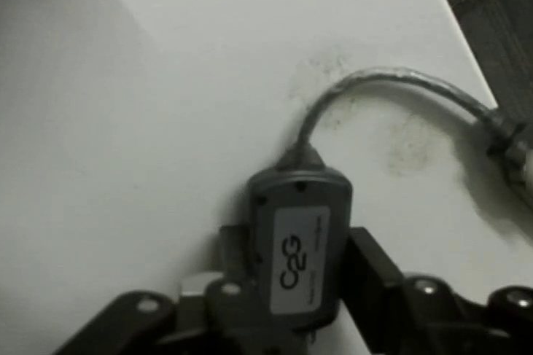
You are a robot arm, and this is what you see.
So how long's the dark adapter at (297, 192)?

approx. 5.6 cm

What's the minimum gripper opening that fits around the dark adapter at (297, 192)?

approx. 2.9 cm

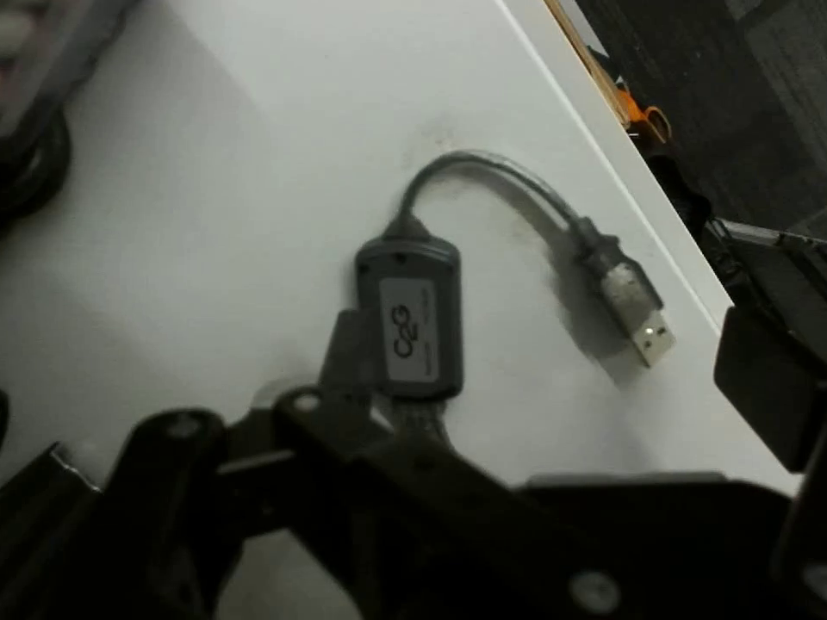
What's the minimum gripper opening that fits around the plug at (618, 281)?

approx. 1.5 cm

